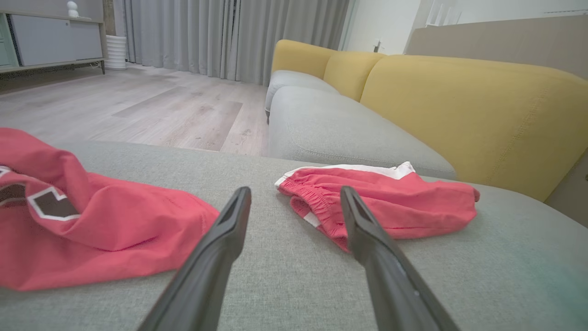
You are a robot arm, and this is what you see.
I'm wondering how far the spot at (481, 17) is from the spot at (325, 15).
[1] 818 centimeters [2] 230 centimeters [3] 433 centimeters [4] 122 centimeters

[2]

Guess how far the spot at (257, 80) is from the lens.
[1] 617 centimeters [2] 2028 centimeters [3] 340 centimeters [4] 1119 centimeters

[3]

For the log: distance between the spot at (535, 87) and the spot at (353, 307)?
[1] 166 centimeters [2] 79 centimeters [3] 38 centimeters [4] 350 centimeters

[2]

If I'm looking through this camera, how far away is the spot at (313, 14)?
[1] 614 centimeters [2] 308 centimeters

[2]

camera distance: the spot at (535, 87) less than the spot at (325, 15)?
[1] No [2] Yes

[2]

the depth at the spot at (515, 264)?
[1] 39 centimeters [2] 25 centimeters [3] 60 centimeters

[2]

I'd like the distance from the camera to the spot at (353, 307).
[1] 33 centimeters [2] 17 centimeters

[2]

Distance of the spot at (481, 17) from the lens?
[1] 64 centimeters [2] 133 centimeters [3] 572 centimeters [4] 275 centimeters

[2]

